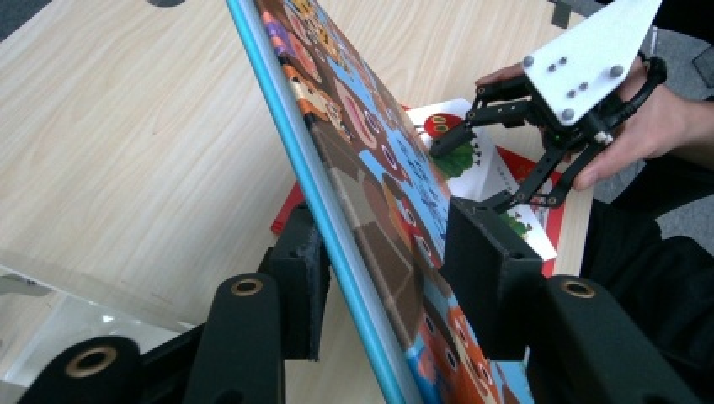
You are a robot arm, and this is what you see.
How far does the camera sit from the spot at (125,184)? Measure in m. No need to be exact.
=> 0.32 m
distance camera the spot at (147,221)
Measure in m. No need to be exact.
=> 0.31 m
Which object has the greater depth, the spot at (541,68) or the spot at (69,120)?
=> the spot at (69,120)
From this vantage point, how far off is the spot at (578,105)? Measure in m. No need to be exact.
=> 0.22 m
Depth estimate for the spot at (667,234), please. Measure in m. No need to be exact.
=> 1.12 m
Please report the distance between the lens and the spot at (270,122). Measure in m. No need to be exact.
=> 0.36 m
